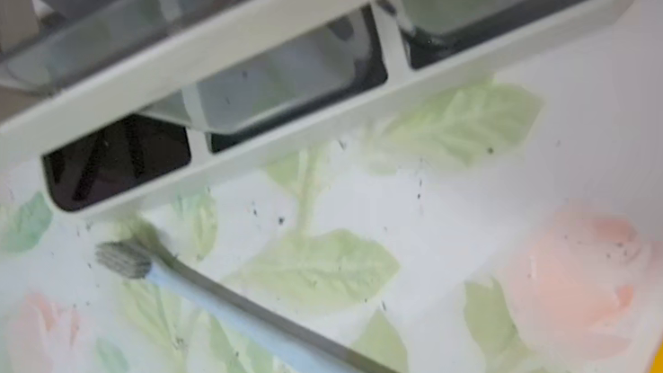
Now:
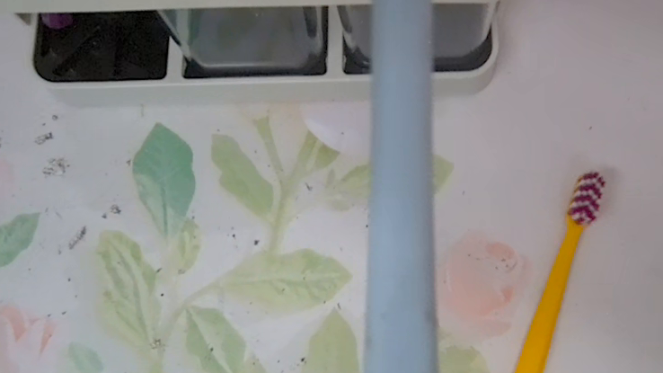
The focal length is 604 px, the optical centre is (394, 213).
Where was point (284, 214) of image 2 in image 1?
[313, 182]
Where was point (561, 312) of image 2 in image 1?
out of view
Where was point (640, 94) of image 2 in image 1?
out of view
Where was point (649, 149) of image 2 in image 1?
out of view
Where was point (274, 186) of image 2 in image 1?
[299, 146]
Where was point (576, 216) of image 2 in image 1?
out of view
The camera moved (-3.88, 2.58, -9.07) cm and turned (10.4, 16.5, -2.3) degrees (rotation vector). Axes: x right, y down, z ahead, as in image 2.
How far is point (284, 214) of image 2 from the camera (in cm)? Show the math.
Match in image 1: (313, 182)
Lens distortion: small
Corrected for the turn = (313, 182) rotated by (-10.4, -16.5, 2.3) degrees = (121, 288)
Shift in x = 121 − 284 = -163 px
Pixels from centre = 121 − 394 = -273 px
Depth = (focal length × move right − pixels from centre × move ahead) ÷ shift = (604 × (-3.88) − (-273) × (-9.07)) ÷ (-163) = (-2343.52 − 2476.11) ÷ (-163) = -4819.63 ÷ (-163) = 29.6 cm
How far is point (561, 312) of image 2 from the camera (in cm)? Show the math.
Match in image 1: out of view, so can't triangulate
Estimated depth ≈ 28.4 cm
